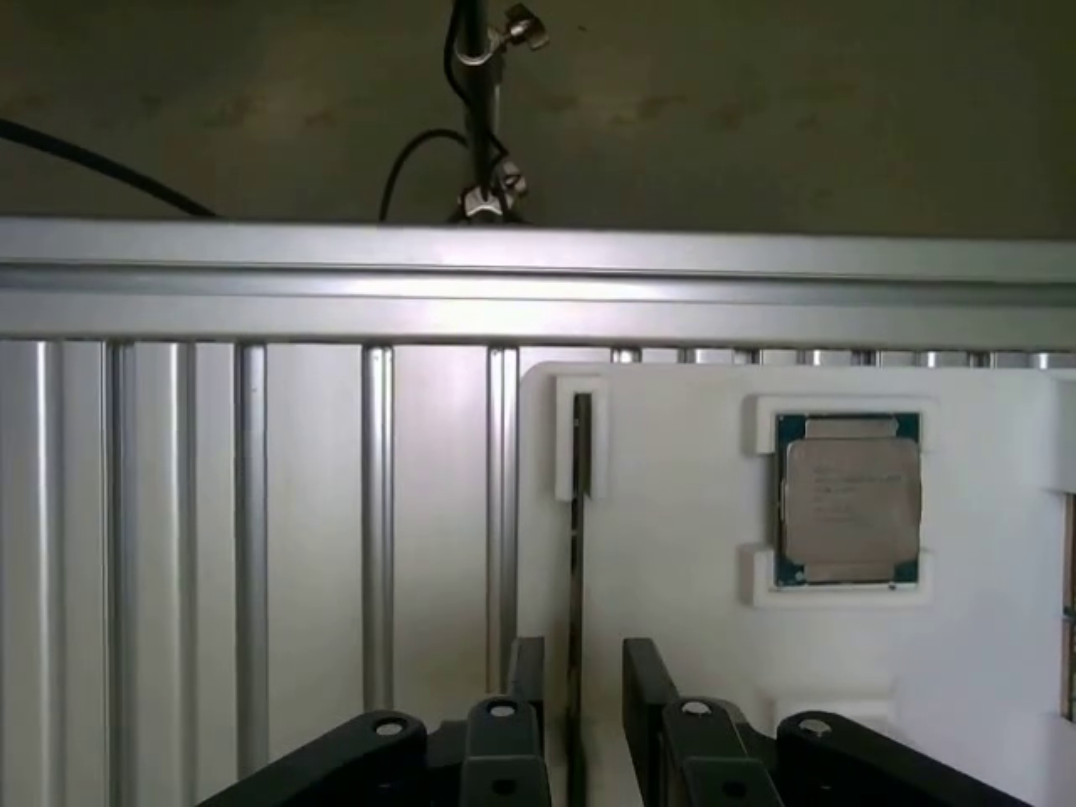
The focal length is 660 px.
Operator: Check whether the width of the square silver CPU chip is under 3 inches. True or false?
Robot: True
